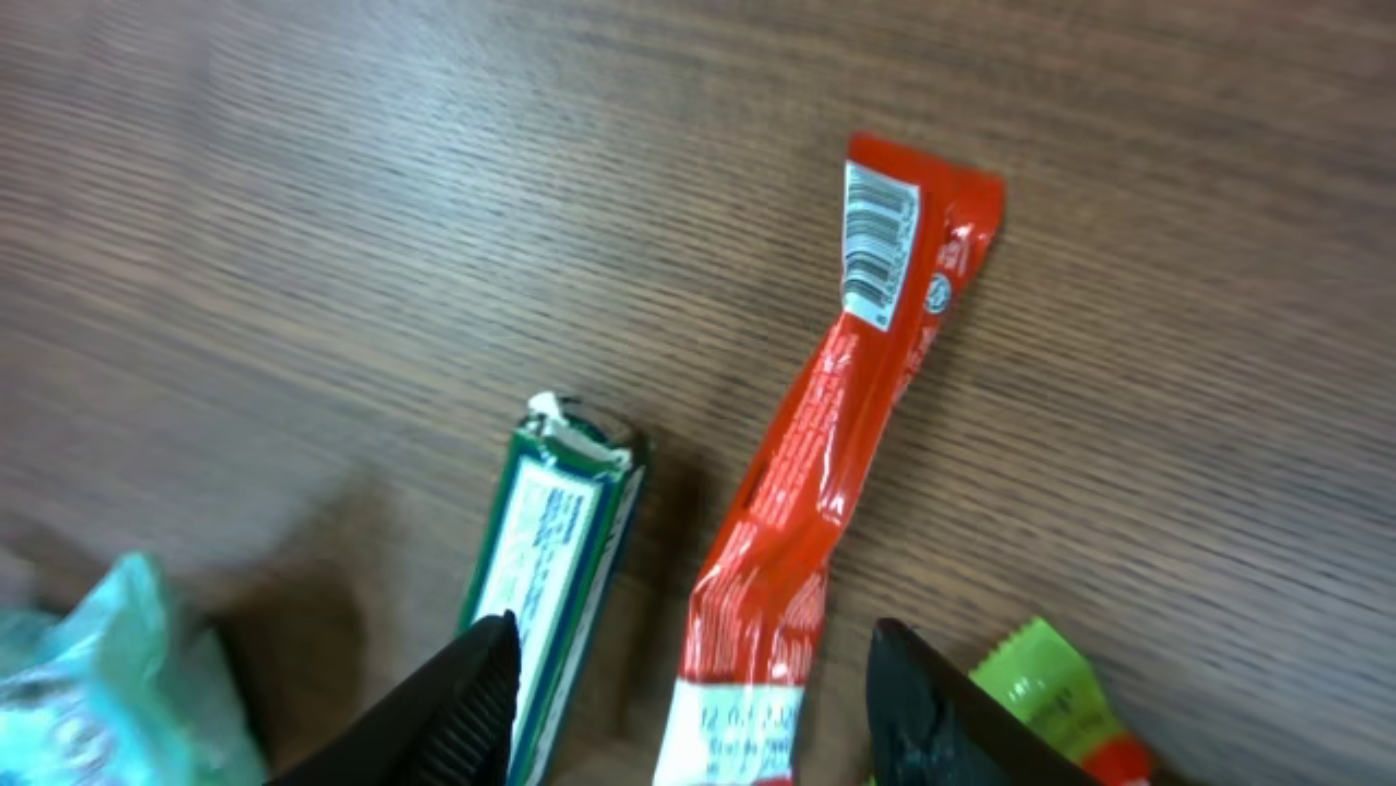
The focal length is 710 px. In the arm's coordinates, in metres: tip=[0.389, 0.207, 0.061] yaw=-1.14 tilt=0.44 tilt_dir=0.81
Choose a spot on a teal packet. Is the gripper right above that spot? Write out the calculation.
Teal packet: pixel (579, 450)
Going straight down, the gripper lands at: (732, 560)
Error right in the picture ~ -0.028 m
Error up in the picture ~ 0.022 m
Picture right, in the arm's axes = (cos(yaw), sin(yaw)) = (cos(-1.14), sin(-1.14)) = (0.418, -0.909)
Picture up, in the arm's axes = (-sin(yaw), cos(yaw)) = (0.909, 0.418)
Move = error right * picture right + error up * picture up = -0.028 * (0.418, -0.909) + 0.022 * (0.909, 0.418) = (0.008, 0.035) m
New position = tip + move = (0.389, 0.207) + (0.008, 0.035) = (0.397, 0.242) m
Length of the move = sqrt(0.008**2 + 0.035**2) = 0.036 m
Lined up (within 0.02 m)? 0.036 >= 0.02, so no
